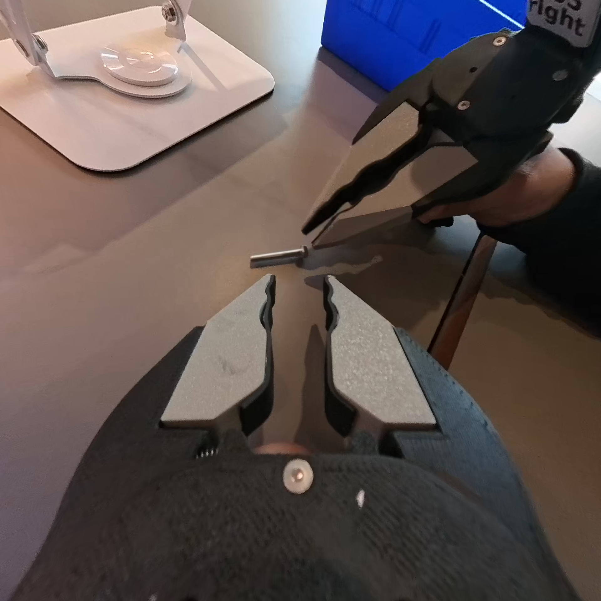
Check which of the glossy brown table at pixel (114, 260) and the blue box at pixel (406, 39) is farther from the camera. the blue box
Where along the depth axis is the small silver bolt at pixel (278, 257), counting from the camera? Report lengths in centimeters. about 19.4 cm
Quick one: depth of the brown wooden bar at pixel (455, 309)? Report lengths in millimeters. about 220 mm
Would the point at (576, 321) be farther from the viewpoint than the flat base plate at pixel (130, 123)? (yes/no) yes
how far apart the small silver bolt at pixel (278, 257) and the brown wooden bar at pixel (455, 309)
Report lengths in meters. about 0.160 m
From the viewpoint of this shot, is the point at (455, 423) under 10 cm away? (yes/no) yes
